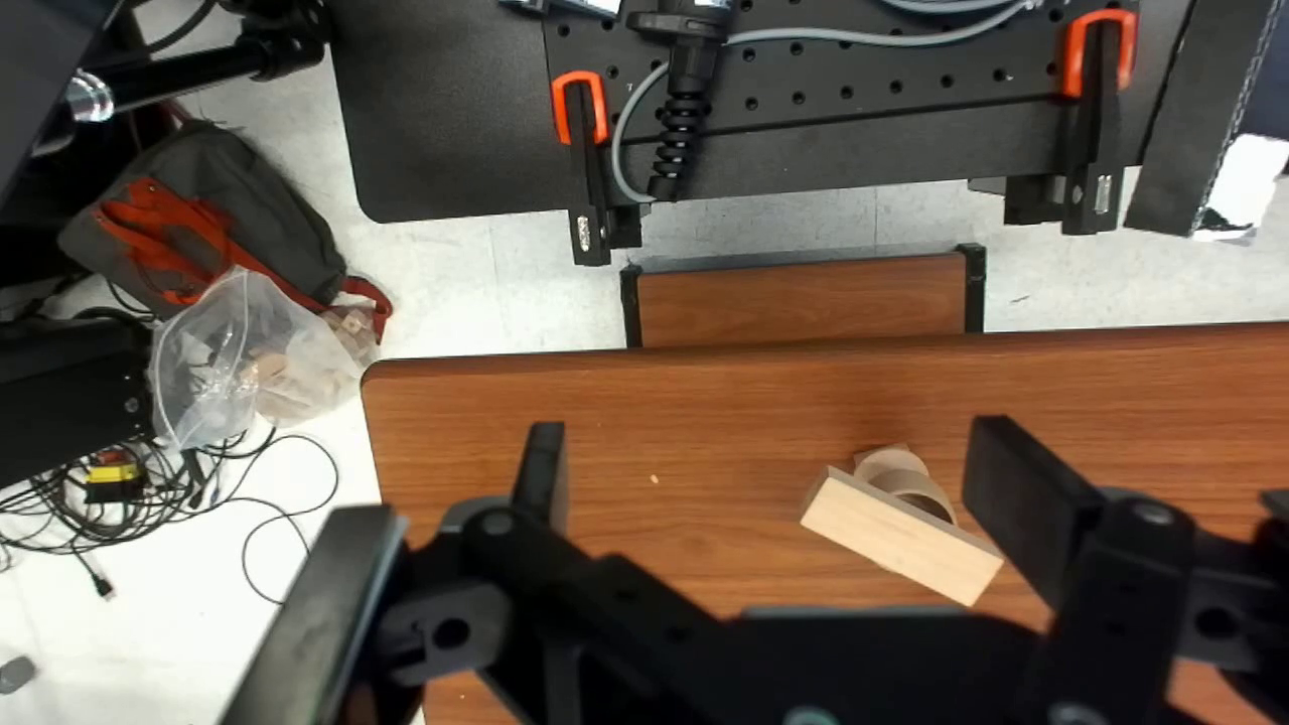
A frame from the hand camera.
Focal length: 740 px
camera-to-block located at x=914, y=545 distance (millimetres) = 352
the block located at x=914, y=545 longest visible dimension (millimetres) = 96
